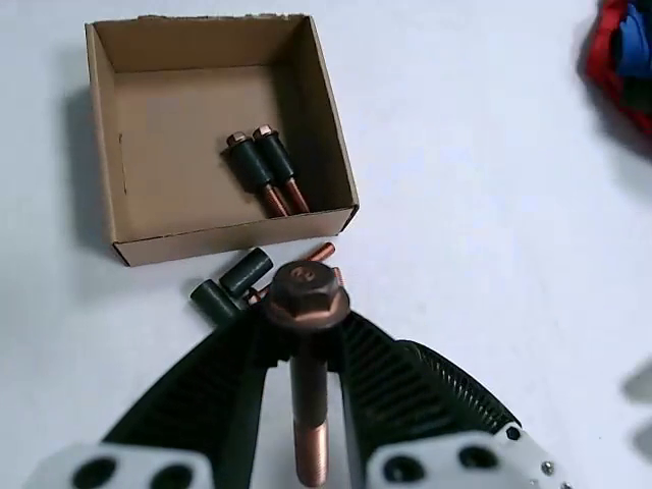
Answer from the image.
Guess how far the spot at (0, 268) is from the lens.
30 cm.
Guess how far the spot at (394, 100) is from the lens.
41 cm.
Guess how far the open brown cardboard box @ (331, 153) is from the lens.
34 cm.
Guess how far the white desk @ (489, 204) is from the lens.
39 cm.
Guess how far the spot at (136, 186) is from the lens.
34 cm.
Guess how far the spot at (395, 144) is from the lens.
40 cm.
